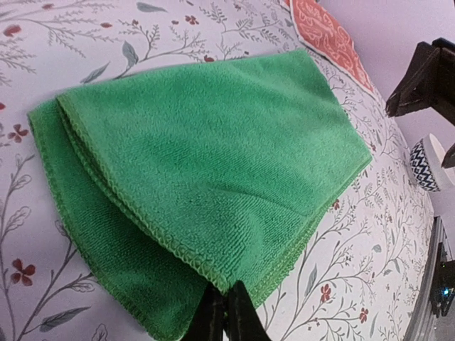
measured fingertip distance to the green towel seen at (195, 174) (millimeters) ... 65
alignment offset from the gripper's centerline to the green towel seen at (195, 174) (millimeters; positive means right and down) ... (-17, -26)
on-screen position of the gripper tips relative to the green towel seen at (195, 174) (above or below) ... below
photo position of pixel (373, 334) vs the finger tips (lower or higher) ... lower
